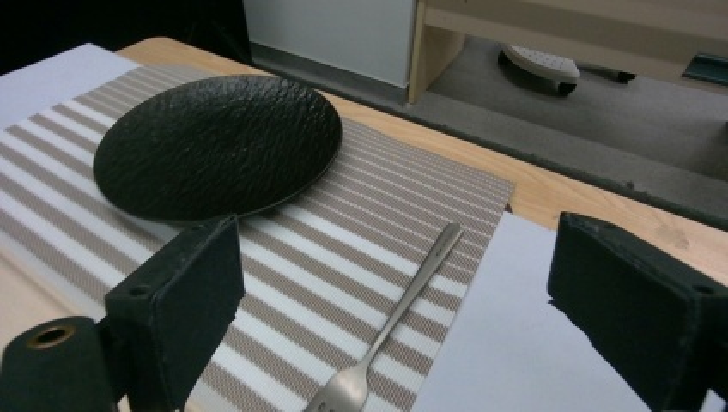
- Tell me the distance from the camera to the surface at (248, 213). (in metres)
- roughly 0.264m
- Give me the range from the camera to the surface at (145, 282). (in metres)
- roughly 0.063m
- How much farther from the camera is the surface at (455, 241) than the surface at (208, 254), in metres?
- roughly 0.201m
- What's the distance to the surface at (582, 112) from the camera position, in metres?
- roughly 1.500m
